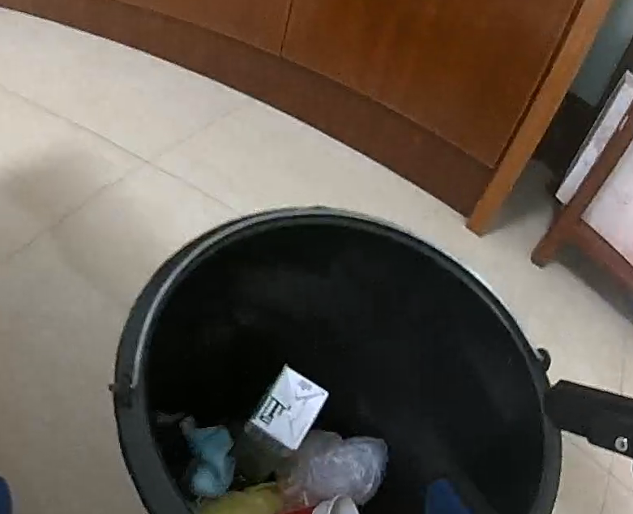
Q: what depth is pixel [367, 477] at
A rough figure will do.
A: 36 centimeters
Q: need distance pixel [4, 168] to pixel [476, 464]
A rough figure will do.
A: 69 centimeters
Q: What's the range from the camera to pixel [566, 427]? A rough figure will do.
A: 16 centimeters
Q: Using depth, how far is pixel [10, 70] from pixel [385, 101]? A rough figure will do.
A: 71 centimeters
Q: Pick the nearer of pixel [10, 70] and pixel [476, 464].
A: pixel [476, 464]
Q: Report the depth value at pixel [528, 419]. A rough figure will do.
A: 27 centimeters
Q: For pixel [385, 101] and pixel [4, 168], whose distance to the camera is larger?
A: pixel [385, 101]
